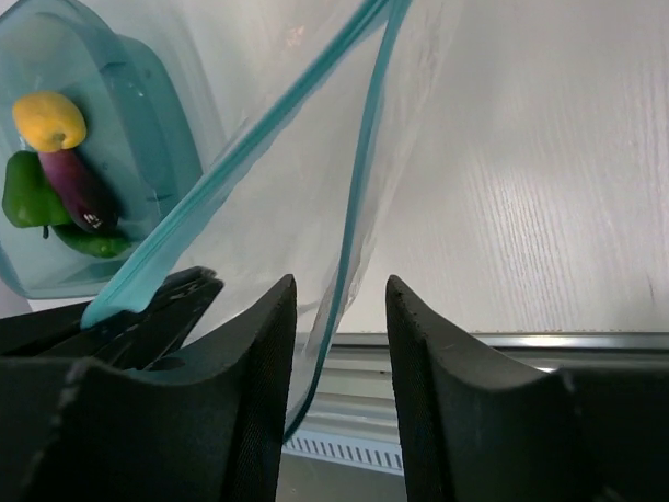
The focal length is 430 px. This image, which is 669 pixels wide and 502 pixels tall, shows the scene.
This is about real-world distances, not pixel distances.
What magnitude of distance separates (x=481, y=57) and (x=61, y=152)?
459 mm

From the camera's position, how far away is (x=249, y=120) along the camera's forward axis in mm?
383

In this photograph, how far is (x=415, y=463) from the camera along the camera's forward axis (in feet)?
0.295

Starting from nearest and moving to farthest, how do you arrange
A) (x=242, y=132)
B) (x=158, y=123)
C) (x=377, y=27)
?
(x=377, y=27) < (x=158, y=123) < (x=242, y=132)

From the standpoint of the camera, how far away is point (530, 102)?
0.273 meters

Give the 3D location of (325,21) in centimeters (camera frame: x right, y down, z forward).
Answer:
(-0.7, -17.2, 32.2)

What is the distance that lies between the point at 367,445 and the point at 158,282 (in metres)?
0.358

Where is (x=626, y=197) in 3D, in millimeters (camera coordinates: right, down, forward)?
(183, -33, 265)

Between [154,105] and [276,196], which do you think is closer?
[154,105]

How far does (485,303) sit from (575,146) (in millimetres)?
128

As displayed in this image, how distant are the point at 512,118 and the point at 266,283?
0.875 ft

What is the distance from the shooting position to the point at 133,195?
1.631ft

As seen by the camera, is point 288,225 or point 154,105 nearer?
point 154,105

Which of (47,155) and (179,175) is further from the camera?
(47,155)

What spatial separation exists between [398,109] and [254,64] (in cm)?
13.6

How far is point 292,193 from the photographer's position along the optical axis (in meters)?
0.385

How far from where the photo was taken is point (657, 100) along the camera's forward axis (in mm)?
242

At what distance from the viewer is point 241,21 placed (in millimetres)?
357

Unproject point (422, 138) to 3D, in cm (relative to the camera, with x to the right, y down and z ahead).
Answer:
(6.4, -8.3, 31.4)

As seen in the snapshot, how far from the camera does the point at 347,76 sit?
32.4 centimetres

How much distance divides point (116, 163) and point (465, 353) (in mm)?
507

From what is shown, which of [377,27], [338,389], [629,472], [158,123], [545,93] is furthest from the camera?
[338,389]

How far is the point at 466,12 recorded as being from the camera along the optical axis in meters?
0.273
